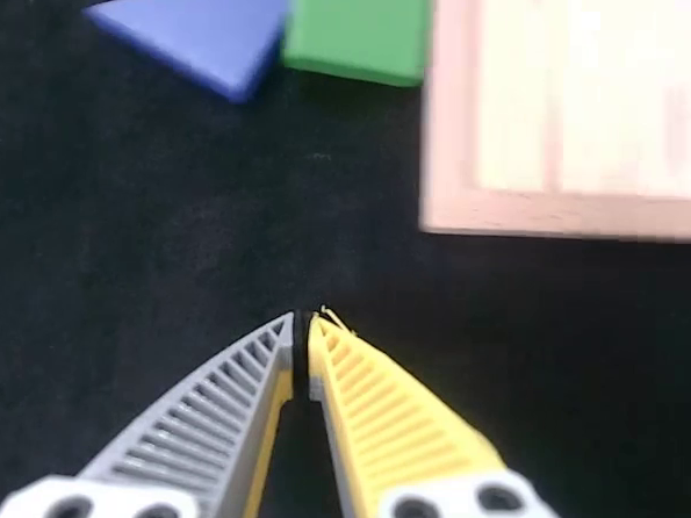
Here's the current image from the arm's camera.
Input: What's the depth of the purple-blue triangle at (202, 27) in this frame? [m] Just the number.
Output: 0.135
Input: How far is the purple-blue triangle at (202, 27) to the spot at pixel (340, 152)? [m] Just the number.
Output: 0.048
Input: What distance separates the green square at (358, 27) from the camera? [m] Just the number.
Output: 0.134
Input: From this vantage point, how far off is the spot at pixel (340, 152)? [m] Just the number.
Output: 0.139
